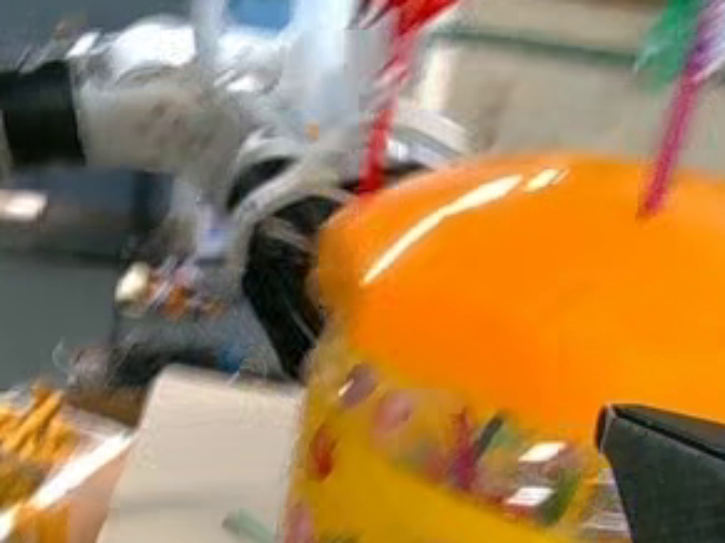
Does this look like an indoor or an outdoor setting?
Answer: Indoors, in a cluttered space.
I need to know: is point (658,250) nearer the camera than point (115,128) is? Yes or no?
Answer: Yes.
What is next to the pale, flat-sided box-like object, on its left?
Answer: A clear package of yellow-orange stick-shaped pieces is to the left of it.
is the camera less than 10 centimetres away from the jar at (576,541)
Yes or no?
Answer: No.
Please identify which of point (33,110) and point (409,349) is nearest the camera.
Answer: point (409,349)
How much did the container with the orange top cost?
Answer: I can't tell its price from a photo.
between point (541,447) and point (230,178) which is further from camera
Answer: point (230,178)
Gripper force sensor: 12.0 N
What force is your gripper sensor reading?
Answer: My gripper force sensor reads 12.0 N.
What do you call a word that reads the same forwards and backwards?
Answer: A word that reads the same both ways is called a palindrome.
